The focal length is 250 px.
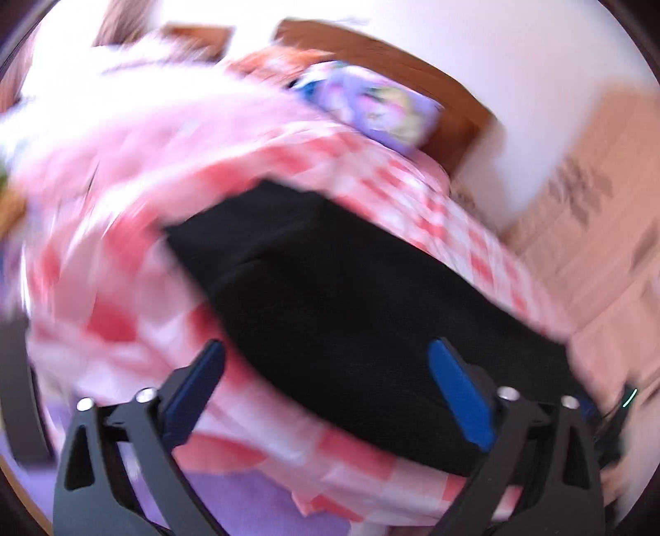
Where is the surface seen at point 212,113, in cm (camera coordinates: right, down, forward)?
(-32.3, -43.9, 54.9)

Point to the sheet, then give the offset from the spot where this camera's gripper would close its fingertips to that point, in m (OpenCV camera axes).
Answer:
[123, 288], offset (-0.148, -0.022, 0.009)

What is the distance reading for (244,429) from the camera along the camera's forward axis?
4.95 inches

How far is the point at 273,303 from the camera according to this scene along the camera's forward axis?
14.8cm

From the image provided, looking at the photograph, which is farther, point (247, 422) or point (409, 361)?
point (409, 361)

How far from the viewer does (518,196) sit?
142.4 cm

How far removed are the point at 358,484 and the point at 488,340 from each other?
0.705 ft

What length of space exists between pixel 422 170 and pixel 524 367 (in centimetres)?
106.0

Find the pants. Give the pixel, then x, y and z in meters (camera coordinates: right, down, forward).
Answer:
(330, 309), at (0.001, 0.026, 0.171)

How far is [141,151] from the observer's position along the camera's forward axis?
0.34 meters

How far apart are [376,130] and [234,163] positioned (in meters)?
0.97

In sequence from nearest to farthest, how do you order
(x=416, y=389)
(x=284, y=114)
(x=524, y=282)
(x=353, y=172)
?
(x=416, y=389), (x=353, y=172), (x=524, y=282), (x=284, y=114)

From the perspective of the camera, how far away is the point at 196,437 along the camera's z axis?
0.12 meters

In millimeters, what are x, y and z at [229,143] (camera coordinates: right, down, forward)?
(-218, -280, 476)

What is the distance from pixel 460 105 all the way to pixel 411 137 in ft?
2.31

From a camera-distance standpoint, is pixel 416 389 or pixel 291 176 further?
pixel 291 176

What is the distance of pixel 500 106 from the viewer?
1154 millimetres

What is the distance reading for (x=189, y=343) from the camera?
137 millimetres

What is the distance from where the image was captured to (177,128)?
0.44 meters
